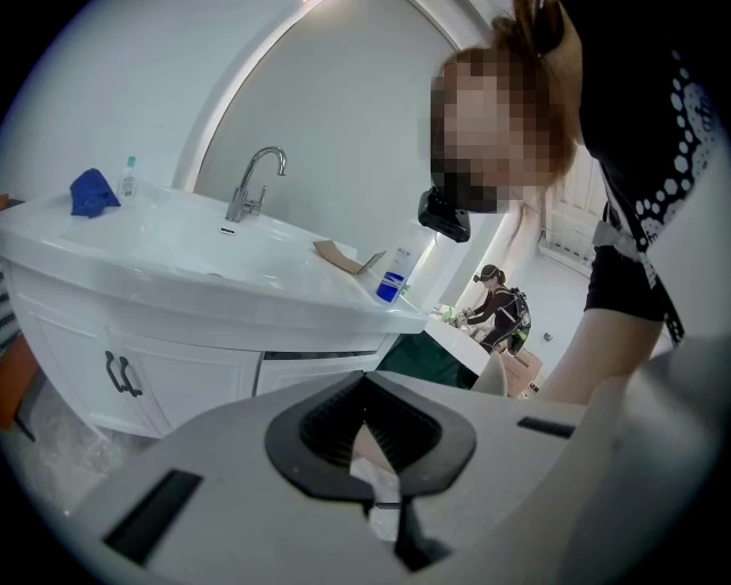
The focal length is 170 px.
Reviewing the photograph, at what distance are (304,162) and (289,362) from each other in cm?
81.0

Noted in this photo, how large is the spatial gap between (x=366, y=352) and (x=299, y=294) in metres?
0.280

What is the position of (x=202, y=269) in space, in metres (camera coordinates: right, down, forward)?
(-0.386, -0.051, 0.328)

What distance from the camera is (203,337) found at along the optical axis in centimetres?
22.0

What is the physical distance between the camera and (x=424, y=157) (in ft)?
2.978

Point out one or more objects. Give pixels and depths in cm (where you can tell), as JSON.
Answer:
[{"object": "sink", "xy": [171, 263]}, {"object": "chrome faucet", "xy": [238, 203], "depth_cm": 43.9}, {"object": "blue cloth", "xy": [91, 192]}, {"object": "blue-labelled bottle", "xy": [394, 274], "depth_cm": 42.4}]

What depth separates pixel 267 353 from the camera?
0.301 meters

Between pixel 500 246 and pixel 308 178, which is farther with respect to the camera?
pixel 500 246

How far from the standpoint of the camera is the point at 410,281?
1506 millimetres

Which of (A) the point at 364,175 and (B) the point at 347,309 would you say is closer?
(B) the point at 347,309

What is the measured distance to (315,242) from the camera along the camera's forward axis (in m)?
0.615

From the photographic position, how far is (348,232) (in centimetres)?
95.5

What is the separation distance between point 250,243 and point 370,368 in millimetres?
530

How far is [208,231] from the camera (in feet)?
1.248

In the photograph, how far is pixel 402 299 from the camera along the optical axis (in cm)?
50.6

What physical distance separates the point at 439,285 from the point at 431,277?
0.100 meters

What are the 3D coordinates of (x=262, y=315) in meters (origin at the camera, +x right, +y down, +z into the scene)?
(-0.137, 0.036, 0.216)
